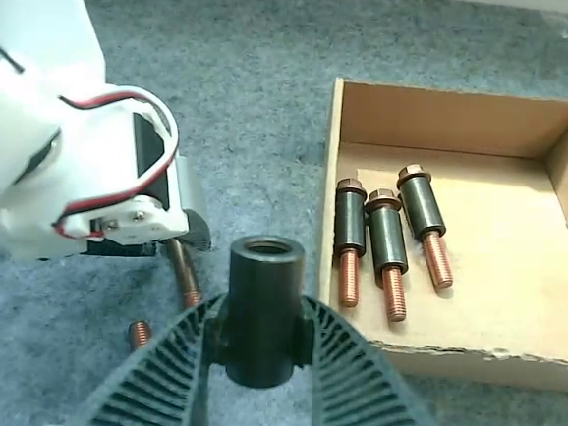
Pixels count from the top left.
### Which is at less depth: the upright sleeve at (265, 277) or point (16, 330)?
the upright sleeve at (265, 277)

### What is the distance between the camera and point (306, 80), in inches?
approximately 13.2 inches

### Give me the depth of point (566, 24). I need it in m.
approximately 0.395 metres

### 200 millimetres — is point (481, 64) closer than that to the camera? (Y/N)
N

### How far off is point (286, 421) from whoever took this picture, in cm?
approximately 19.9 centimetres

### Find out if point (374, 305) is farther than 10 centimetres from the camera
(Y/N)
Y

